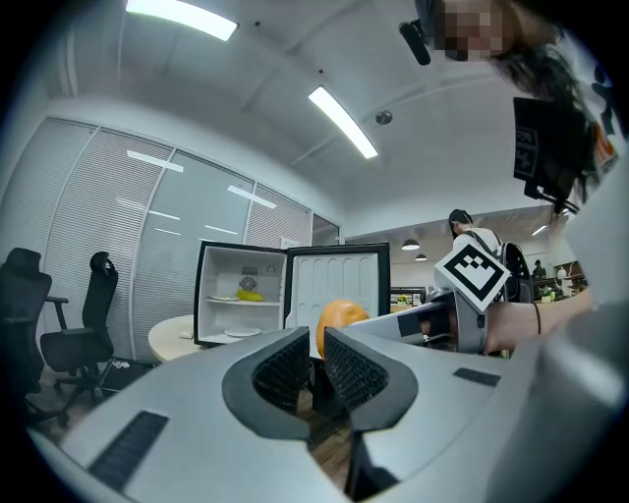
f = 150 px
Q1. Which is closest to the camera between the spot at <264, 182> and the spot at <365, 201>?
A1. The spot at <264, 182>

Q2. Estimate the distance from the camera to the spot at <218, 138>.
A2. ~1.50 m

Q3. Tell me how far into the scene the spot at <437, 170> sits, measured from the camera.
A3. ~2.01 m

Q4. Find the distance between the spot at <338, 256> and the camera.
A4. ~0.55 m

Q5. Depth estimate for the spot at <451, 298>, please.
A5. ~0.11 m

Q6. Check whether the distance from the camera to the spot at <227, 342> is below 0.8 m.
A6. Yes

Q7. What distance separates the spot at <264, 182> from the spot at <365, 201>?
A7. ~2.09 m

